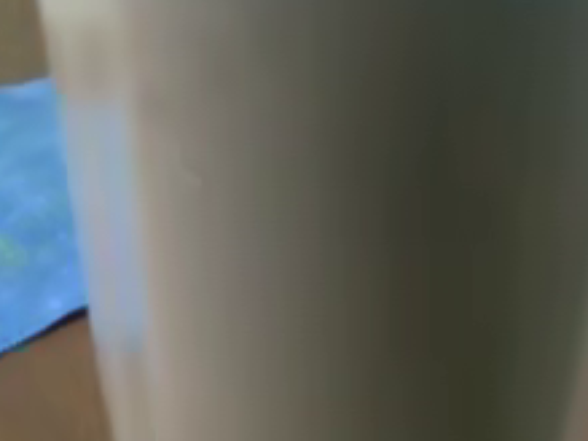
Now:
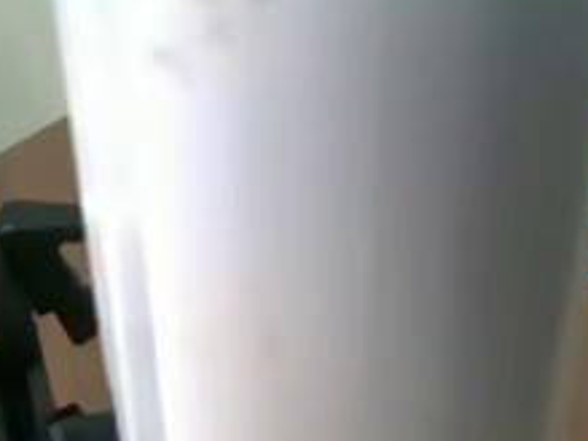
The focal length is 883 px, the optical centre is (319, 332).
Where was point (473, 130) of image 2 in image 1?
moved
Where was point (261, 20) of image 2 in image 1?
moved
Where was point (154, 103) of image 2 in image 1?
moved
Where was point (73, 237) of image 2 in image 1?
out of view
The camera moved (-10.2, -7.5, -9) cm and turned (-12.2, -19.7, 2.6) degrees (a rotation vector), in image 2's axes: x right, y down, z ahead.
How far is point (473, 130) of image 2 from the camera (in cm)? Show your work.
In image 1: it moved, so can't triangulate
Depth ≈ 4.3 cm
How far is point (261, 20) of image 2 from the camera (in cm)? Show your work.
In image 1: it moved, so can't triangulate
Depth ≈ 4.1 cm
